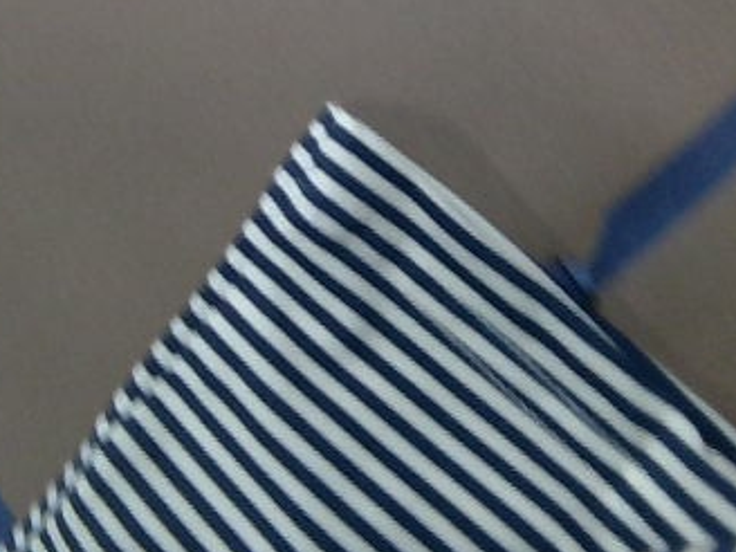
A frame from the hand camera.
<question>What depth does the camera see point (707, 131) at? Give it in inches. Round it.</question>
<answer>About 8 inches.</answer>
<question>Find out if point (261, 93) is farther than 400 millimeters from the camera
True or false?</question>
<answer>False.</answer>
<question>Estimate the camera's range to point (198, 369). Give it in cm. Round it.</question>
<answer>About 21 centimeters.</answer>
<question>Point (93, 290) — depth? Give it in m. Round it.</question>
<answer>About 0.22 meters.</answer>
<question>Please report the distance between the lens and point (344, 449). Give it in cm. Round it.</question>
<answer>About 20 centimeters.</answer>
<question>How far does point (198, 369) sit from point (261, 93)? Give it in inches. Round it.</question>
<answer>About 2 inches.</answer>
